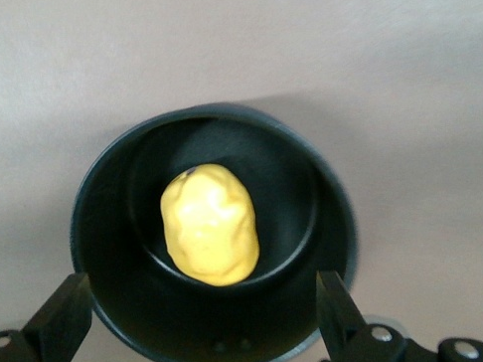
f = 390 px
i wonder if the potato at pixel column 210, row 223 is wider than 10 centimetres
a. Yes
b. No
b
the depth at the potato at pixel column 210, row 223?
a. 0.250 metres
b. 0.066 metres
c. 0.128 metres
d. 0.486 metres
a
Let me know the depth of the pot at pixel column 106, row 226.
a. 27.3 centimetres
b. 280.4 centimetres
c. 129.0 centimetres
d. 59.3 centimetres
a
